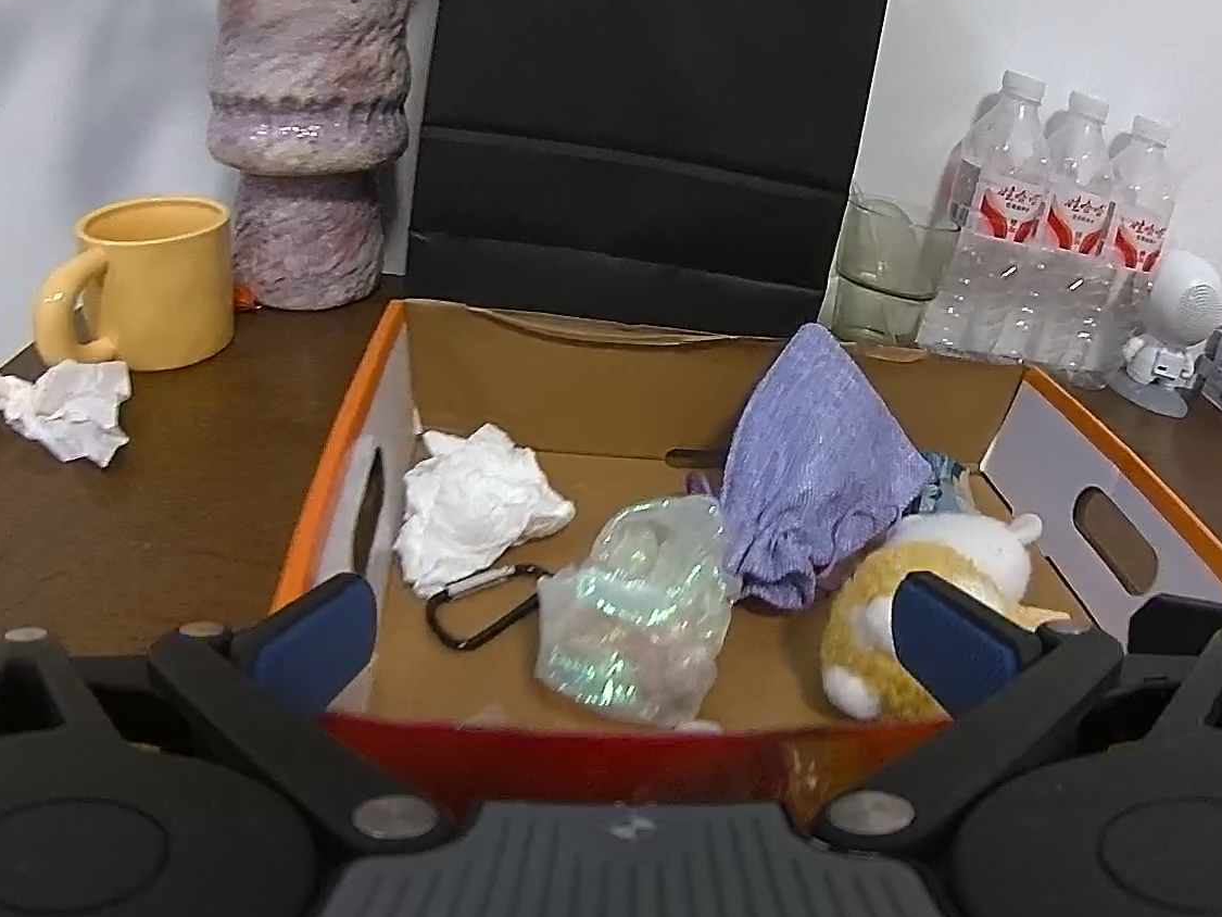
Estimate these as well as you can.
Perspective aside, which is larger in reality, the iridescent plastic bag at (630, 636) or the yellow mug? The yellow mug.
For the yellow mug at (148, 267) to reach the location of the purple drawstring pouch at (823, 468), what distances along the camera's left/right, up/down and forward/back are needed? 13.1 inches right; 3.7 inches down; 1.9 inches back.
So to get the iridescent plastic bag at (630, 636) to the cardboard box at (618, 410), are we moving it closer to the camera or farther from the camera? Farther.
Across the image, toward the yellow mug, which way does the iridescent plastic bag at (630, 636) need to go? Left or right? Left.
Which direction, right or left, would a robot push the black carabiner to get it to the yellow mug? Left.
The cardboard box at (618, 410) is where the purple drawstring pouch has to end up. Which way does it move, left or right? Left.
